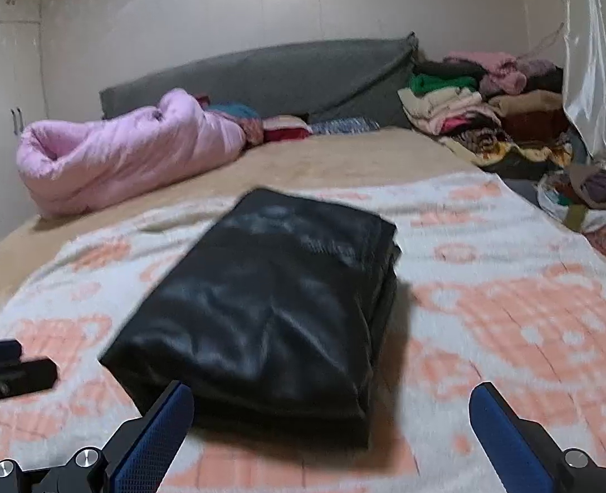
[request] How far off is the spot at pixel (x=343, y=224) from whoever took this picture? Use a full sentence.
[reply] Seen from the camera, the spot at pixel (x=343, y=224) lies at a depth of 331 millimeters.
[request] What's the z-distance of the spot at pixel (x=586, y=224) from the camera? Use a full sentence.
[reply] The scene depth at the spot at pixel (x=586, y=224) is 1050 millimeters.
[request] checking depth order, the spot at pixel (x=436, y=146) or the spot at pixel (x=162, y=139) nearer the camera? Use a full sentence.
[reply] Comparing how far the spot at pixel (x=436, y=146) and the spot at pixel (x=162, y=139) are from the camera, the nearer is the spot at pixel (x=162, y=139).
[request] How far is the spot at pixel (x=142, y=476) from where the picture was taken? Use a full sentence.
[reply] Measured from the camera, the spot at pixel (x=142, y=476) is 66 millimeters away.
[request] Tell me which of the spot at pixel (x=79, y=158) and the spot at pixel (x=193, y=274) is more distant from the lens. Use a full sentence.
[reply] Ranking the spot at pixel (x=79, y=158) and the spot at pixel (x=193, y=274) by depth, the farther comes out as the spot at pixel (x=79, y=158).
